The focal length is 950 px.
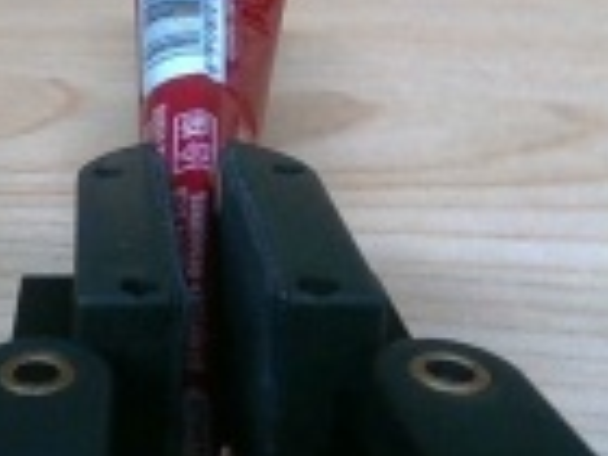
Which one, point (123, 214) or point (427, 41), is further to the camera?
point (427, 41)

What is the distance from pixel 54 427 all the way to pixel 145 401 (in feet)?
0.047

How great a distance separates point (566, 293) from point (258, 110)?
5.1cm

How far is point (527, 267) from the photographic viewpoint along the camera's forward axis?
0.149 metres

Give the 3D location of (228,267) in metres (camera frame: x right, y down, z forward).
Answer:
(-0.008, 0.004, 0.094)

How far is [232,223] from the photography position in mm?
95

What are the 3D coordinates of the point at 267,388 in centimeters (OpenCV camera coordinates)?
(-0.3, 1.3, 7.9)

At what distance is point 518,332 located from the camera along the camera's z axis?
0.467 ft

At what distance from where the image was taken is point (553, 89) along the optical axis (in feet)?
0.553

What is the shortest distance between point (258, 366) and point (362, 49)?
10.3 cm

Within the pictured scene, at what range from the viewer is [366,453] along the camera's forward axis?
76 mm

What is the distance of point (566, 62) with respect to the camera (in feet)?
0.564

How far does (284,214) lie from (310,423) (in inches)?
0.79

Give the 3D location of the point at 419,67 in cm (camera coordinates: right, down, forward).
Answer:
(1.9, -2.8, 17.0)

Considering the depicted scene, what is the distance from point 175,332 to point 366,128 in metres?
0.092

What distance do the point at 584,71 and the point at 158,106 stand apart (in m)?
0.082

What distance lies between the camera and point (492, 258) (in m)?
0.149

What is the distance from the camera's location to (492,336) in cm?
14.2

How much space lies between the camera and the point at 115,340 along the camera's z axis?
0.246 ft
